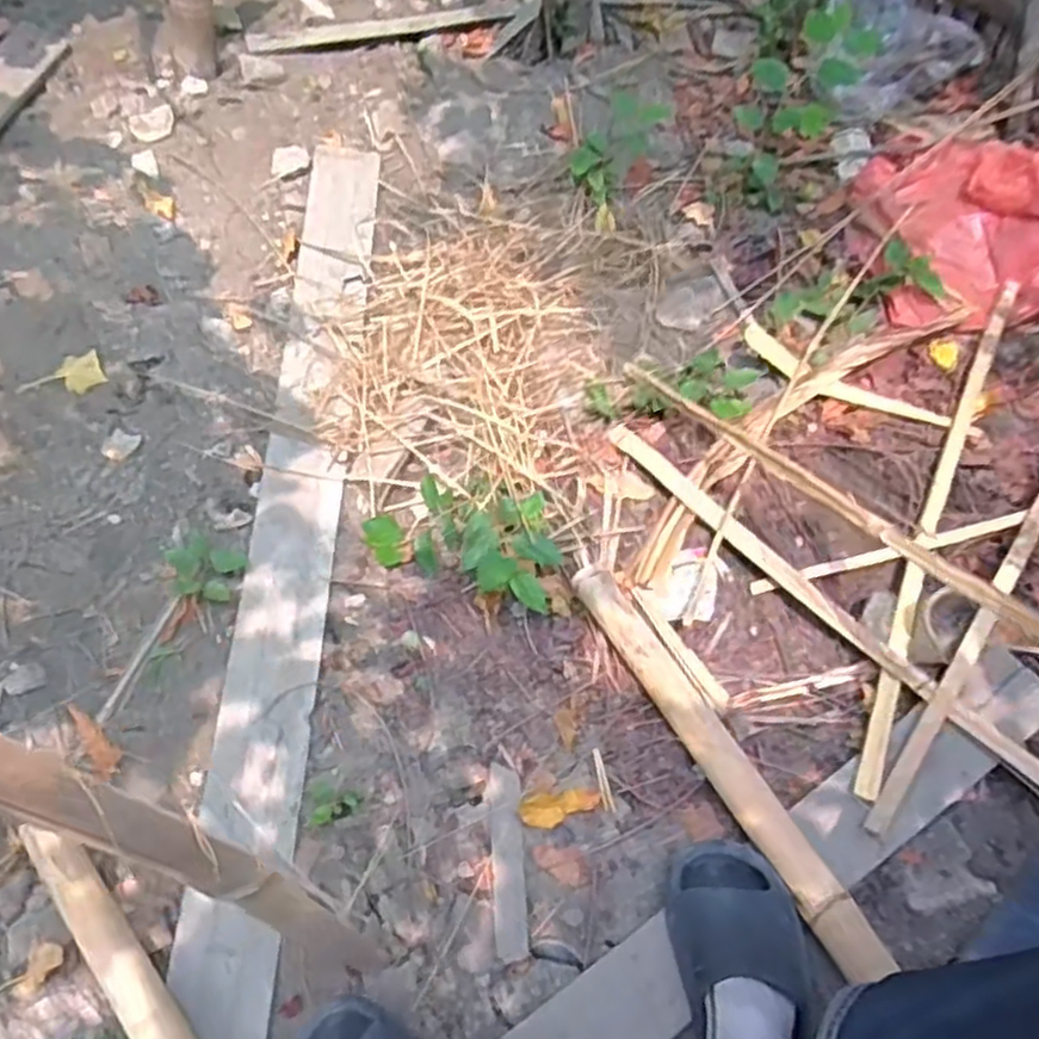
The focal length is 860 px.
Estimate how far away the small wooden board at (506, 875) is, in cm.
93.7
